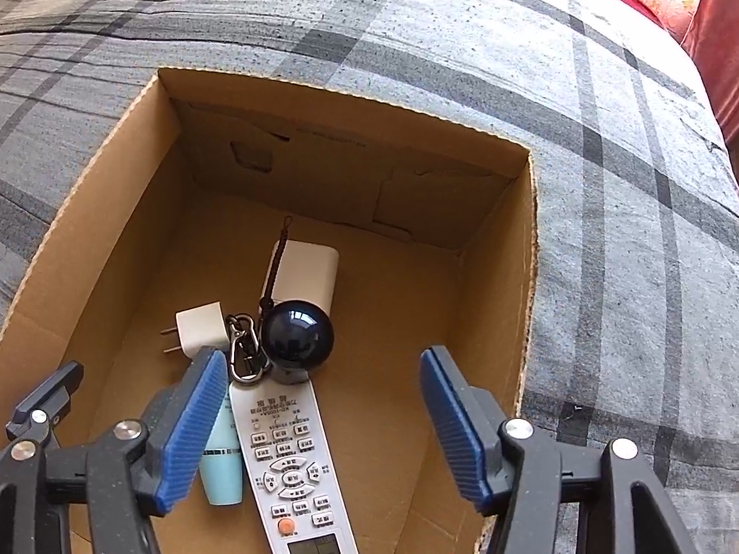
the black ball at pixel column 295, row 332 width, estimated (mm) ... 36
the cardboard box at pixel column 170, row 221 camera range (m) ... 0.262
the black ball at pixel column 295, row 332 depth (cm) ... 18.4
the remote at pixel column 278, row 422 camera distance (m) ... 0.196
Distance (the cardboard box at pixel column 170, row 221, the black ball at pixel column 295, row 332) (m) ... 0.138
